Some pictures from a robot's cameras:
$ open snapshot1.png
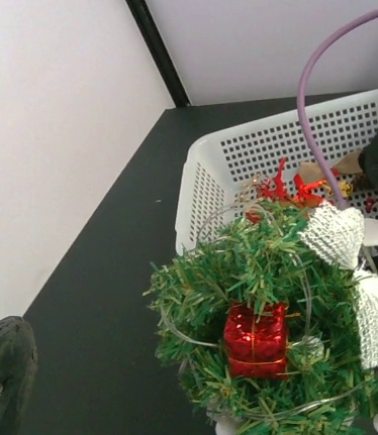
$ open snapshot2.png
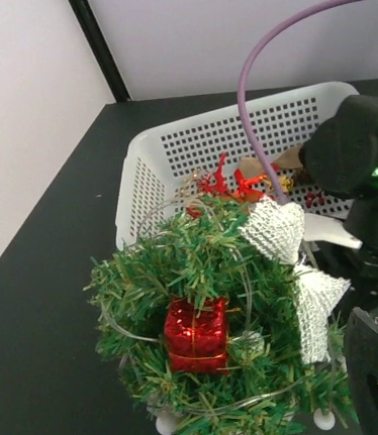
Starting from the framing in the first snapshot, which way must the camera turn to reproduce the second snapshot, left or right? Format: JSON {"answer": "right"}
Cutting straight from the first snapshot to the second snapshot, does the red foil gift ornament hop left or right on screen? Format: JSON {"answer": "left"}
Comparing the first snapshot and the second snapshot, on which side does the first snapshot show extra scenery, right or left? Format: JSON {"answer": "left"}
